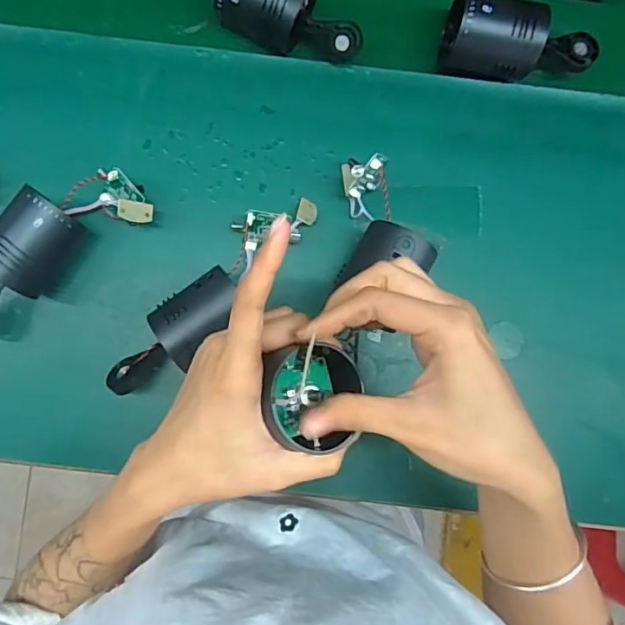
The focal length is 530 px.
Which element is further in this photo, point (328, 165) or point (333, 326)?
point (328, 165)

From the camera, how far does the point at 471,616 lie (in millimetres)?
298

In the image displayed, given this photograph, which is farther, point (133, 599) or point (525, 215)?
point (525, 215)

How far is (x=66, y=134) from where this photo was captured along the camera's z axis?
417mm

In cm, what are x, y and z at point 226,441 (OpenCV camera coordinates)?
(-4.3, 6.4, 26.2)

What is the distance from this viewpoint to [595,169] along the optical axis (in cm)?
45.6

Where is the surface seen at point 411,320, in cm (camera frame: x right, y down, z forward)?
(4.4, 0.3, 25.3)

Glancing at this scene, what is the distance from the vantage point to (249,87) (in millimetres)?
429

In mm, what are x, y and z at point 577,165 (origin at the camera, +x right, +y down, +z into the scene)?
(211, -119, 453)

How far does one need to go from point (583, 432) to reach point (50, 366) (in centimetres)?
42.4

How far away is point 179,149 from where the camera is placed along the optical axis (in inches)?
16.48

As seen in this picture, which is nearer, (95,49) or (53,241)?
(53,241)

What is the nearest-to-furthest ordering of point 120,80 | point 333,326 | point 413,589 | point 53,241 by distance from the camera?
1. point 333,326
2. point 413,589
3. point 53,241
4. point 120,80

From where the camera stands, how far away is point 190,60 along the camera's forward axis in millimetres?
423

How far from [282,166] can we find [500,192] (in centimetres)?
17.7

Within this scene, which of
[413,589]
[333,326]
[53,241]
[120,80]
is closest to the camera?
[333,326]

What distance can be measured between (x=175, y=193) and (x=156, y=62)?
0.110m

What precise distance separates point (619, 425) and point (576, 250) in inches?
5.60

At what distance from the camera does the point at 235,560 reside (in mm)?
341

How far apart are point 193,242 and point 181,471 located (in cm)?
20.7

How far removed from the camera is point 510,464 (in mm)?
259

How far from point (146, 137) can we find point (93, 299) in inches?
5.40

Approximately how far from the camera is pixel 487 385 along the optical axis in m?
0.253
